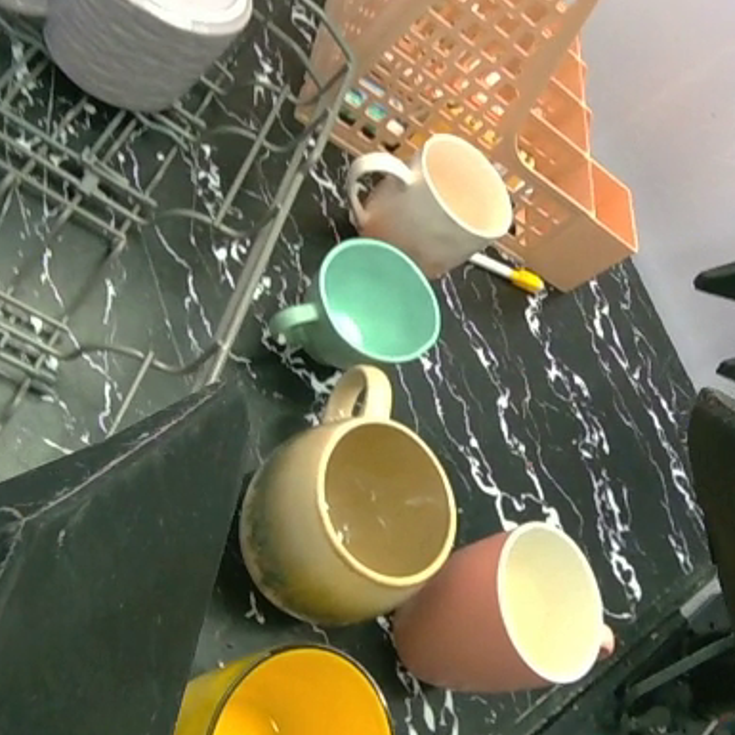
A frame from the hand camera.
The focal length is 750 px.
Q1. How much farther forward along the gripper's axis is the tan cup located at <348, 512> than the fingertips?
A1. 9.5 centimeters

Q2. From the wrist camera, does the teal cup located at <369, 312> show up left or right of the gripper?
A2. left

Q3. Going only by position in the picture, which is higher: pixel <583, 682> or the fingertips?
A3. the fingertips

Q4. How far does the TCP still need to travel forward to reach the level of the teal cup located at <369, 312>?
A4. 24.6 centimeters

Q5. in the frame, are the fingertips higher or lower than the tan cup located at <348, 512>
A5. higher

